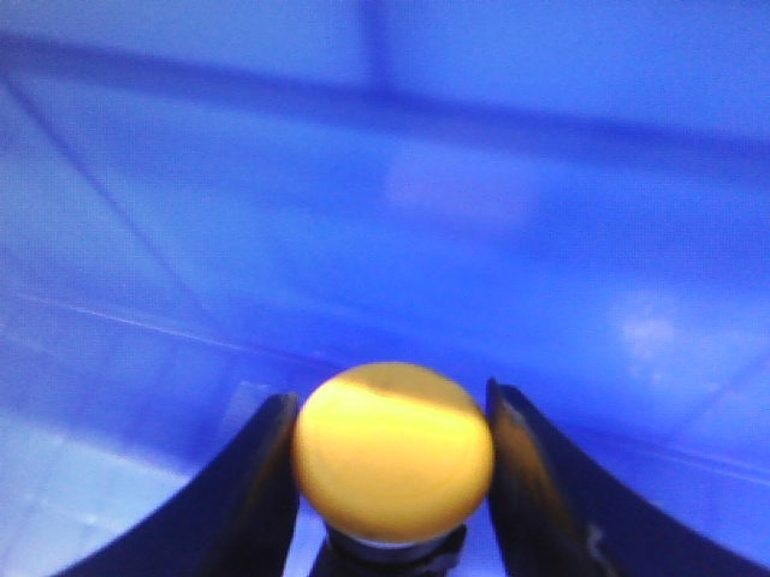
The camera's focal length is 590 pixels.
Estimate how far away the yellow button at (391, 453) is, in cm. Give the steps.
True size ~ 3.5 cm
Edges: (292, 453), (492, 453)
Size in the image = 492 - 292 = 200 px
Depth = focal length * true size / size in the image = 590 * 3.5 / 200 = 10.3 cm
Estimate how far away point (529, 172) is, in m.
0.086
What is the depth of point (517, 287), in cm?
11.7
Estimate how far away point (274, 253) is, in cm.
13.4
